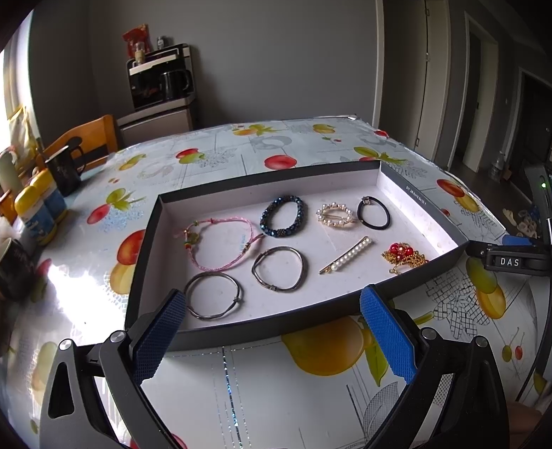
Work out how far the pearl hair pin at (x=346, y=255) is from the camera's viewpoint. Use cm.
19.6
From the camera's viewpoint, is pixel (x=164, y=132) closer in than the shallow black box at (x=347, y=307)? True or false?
false
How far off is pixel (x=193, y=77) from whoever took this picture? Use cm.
103.8
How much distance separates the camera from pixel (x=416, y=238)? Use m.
0.209
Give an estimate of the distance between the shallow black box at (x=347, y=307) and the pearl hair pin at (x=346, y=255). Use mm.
67
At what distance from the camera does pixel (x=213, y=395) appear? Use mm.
110
